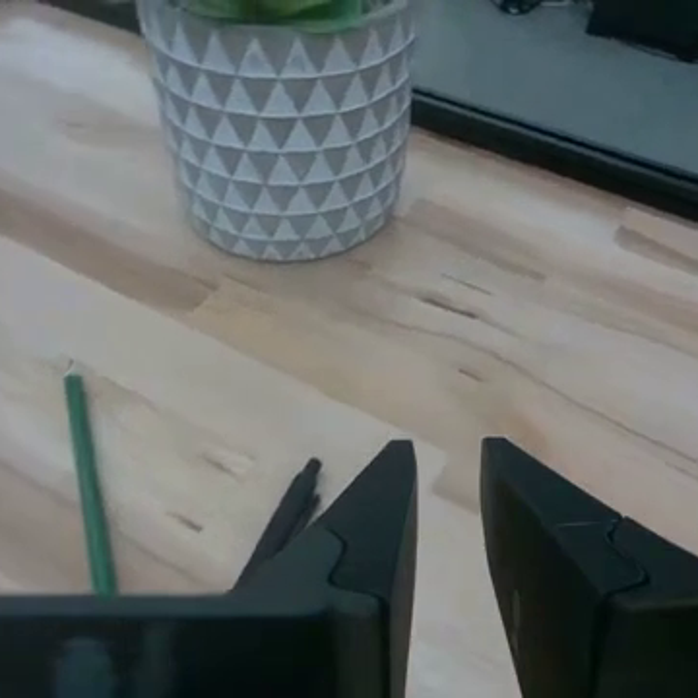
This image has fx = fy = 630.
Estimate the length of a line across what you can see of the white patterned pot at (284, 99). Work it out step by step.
Physical size ≈ 12.1 cm
Opposite edges: (163, 130), (406, 130)
Size in the image = 406 − 163 = 243 px
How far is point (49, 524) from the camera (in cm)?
24.8
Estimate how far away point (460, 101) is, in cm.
43.2
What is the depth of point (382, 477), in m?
0.088
